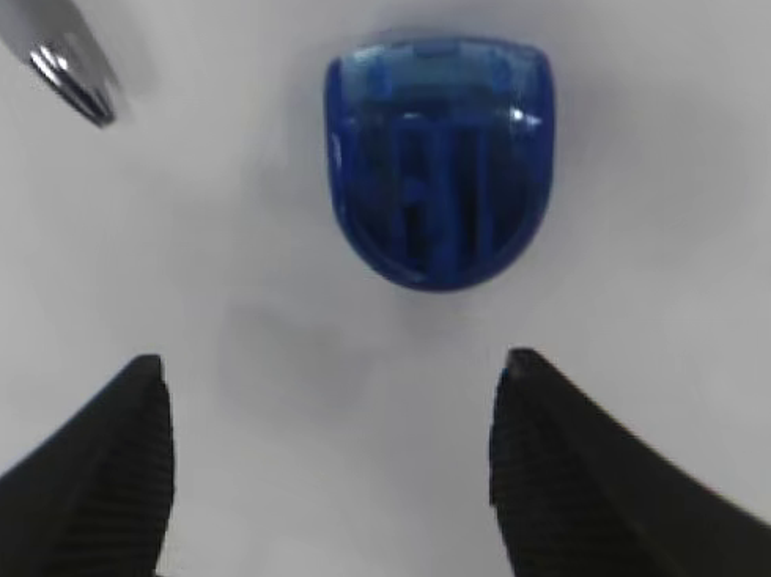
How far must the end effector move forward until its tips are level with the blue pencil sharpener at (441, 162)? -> Around 1.7 centimeters
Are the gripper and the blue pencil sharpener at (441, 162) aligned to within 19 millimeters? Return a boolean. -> False
